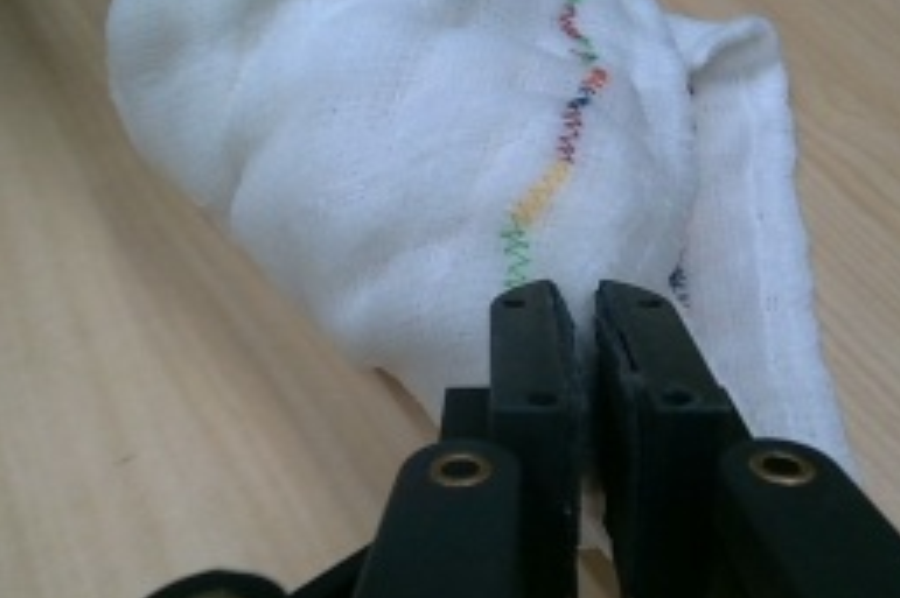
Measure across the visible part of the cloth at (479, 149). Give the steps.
Physical size ≈ 14.1 cm
Edge pixels: (120, 106), (788, 186)
Size in the image = √((788 - 120)² + (186 - 106)²) = 673 px
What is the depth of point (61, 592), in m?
0.137
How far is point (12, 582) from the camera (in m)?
0.137
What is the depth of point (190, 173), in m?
0.127
